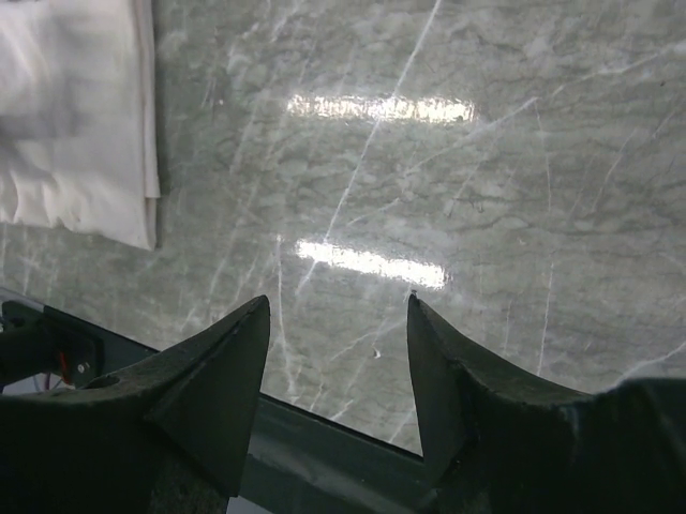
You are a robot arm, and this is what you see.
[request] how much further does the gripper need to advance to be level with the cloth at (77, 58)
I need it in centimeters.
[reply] 33.6 centimeters
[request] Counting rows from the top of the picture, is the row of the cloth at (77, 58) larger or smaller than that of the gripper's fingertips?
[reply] smaller
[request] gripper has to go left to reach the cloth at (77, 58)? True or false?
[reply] true
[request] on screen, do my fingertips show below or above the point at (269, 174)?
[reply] below
